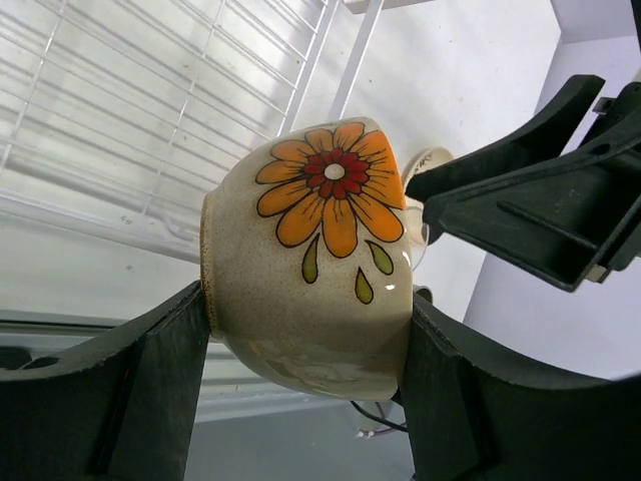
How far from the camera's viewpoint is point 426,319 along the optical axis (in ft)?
0.345

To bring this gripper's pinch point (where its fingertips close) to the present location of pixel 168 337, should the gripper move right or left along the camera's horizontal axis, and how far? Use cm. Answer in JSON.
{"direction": "left", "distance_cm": 3.3}

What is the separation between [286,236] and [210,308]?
0.035 metres

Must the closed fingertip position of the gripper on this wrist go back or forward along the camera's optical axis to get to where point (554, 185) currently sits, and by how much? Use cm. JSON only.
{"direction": "forward", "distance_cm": 3.1}

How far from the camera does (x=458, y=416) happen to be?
75 mm

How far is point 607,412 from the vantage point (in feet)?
0.133

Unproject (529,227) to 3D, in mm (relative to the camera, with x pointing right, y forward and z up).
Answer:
(102, 189, 7)

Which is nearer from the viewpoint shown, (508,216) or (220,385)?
(508,216)

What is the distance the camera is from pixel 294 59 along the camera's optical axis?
15.31 inches

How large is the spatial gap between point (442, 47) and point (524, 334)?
0.571 meters

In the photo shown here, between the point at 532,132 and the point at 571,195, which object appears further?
the point at 532,132

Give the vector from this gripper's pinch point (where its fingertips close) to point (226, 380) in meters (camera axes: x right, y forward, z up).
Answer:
(-0.095, 0.279, -0.132)

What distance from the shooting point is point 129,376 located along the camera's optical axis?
8.0 cm

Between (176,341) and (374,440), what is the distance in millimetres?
674

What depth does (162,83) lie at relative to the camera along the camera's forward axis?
0.310 m

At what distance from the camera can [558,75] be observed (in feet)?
2.773

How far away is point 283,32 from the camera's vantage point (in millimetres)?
373

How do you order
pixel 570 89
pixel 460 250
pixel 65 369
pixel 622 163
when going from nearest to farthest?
pixel 65 369 < pixel 622 163 < pixel 570 89 < pixel 460 250

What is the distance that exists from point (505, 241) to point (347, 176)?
11.2 cm

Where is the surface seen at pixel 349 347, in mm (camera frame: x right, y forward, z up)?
(9, 111, -30)

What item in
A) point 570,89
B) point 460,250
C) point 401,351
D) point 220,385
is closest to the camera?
point 401,351

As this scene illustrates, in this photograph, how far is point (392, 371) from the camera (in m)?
0.117

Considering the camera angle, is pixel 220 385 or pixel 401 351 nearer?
pixel 401 351

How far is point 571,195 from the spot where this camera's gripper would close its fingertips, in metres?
0.134

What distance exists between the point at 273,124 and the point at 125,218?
0.166 metres

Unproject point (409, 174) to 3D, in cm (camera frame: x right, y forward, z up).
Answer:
(12.6, 54.9, 9.6)

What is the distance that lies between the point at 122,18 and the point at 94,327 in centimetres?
24.0
